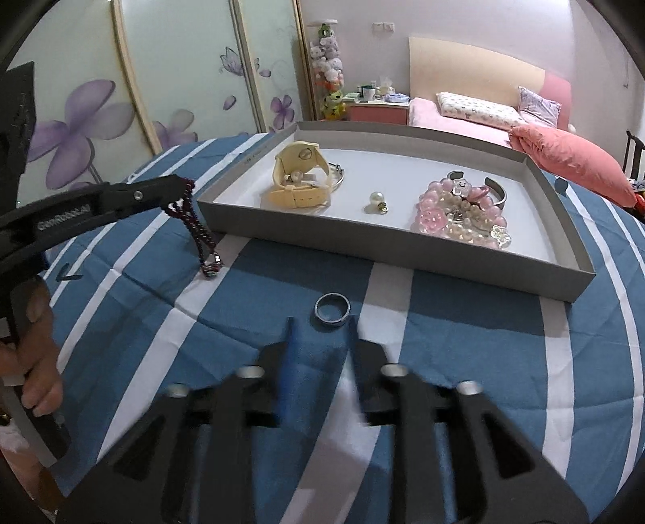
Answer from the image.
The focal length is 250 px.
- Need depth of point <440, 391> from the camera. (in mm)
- roughly 70 mm
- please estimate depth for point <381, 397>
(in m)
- roughly 0.069 m
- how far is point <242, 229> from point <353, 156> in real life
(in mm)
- roughly 167 mm
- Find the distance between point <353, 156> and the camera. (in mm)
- roughly 281 mm
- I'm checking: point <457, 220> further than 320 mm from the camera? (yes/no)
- no
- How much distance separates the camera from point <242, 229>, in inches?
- roughly 7.7 in
